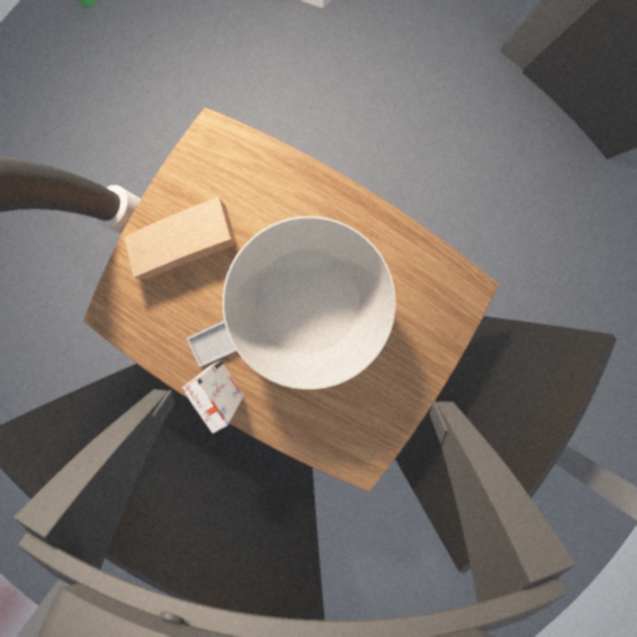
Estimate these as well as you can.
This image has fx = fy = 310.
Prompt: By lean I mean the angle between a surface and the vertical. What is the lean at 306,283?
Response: roughly 90°

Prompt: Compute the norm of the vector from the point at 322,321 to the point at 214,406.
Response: roughly 9.6 inches

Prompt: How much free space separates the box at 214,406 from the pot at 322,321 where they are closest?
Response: roughly 2.9 inches

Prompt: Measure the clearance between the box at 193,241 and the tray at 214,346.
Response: roughly 4.9 inches

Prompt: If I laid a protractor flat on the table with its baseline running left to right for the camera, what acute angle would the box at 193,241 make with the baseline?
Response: roughly 17°

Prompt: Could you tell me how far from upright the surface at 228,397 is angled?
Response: roughly 0°

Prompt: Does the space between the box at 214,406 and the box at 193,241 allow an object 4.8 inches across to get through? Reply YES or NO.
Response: YES

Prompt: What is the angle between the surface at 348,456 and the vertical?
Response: roughly 90°

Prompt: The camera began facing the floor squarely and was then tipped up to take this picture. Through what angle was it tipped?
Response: roughly 5°

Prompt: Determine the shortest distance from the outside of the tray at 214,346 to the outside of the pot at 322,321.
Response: roughly 1.6 inches

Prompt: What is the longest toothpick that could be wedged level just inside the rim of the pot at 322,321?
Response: roughly 9.4 inches

